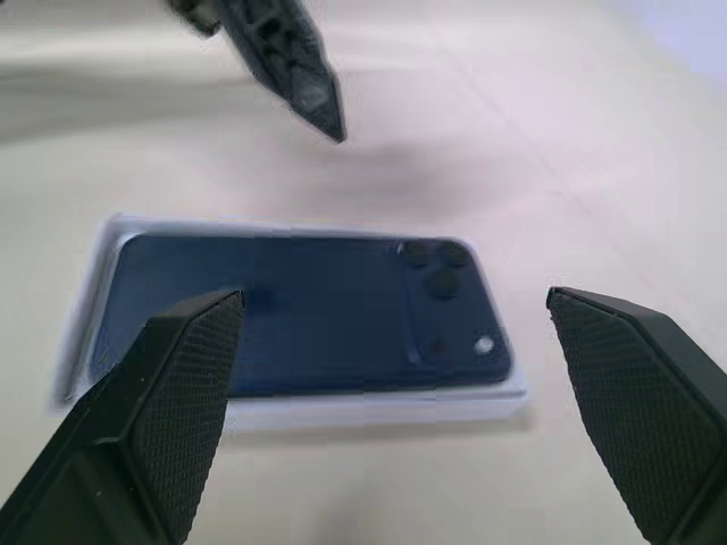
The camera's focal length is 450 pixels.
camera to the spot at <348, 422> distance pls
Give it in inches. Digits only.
6
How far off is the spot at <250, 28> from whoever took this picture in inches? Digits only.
7
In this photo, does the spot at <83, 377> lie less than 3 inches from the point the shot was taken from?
No
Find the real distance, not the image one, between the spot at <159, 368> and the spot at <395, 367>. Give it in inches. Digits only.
5
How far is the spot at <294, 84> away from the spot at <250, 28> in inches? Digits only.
1
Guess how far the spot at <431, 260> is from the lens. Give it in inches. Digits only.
8
